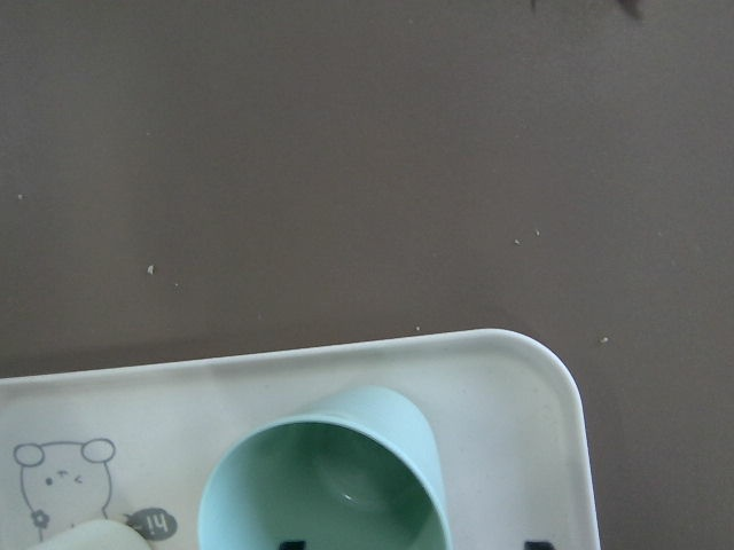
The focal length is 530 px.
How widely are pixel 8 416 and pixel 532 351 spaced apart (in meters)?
0.263

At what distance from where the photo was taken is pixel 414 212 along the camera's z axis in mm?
232

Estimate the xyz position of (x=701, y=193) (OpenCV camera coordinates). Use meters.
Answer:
(0.132, -0.032, 0.209)

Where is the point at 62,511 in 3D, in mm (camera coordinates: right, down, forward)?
(-155, 121, 268)

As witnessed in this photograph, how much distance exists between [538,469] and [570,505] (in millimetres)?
19

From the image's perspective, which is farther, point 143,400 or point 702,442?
point 143,400

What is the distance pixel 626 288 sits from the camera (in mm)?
215

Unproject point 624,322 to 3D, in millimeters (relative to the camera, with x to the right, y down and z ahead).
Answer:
(104, 20, 216)

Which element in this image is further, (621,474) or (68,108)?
(68,108)

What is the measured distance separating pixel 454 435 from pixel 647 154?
141 mm

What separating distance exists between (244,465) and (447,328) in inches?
3.90

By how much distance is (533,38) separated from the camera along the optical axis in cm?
22.1

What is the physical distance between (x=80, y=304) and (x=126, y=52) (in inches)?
4.99

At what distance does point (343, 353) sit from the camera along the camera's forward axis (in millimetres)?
235

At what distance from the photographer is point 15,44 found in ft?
0.890

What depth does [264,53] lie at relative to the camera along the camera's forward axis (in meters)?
0.244

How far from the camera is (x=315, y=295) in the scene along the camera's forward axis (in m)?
0.241

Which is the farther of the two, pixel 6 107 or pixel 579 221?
pixel 6 107

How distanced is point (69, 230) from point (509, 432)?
23.2 cm

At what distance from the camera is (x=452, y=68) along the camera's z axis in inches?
8.96

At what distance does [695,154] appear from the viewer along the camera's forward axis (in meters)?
0.210
